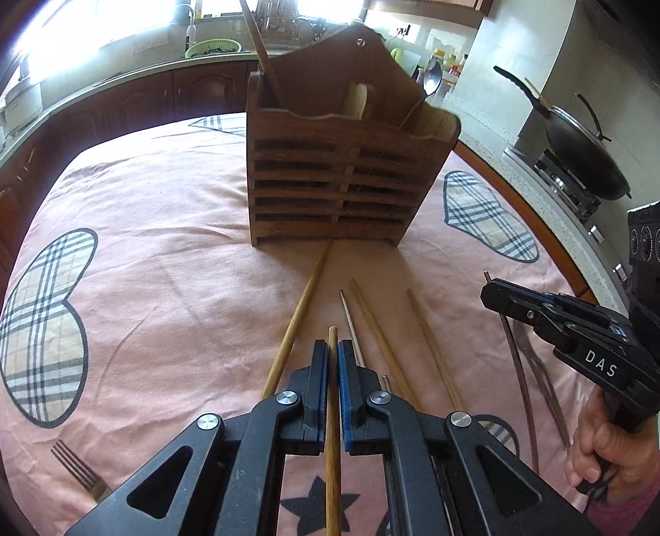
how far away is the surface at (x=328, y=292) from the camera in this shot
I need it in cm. The depth of the surface at (x=328, y=292) is 21.4 centimetres.
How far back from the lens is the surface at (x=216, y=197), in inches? The distance between the lens and the surface at (x=216, y=197) is 10.2 inches.
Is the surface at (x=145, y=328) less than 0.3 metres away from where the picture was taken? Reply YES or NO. YES.
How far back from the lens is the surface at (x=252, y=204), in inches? The distance between the lens and the surface at (x=252, y=204) is 7.7 inches.
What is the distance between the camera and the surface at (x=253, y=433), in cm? From where the picture was taken, the surface at (x=253, y=433) is about 6.1 centimetres away.
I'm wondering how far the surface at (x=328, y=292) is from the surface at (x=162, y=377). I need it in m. A straight line from the surface at (x=162, y=377) to the surface at (x=328, y=292) would be 0.144 metres long.
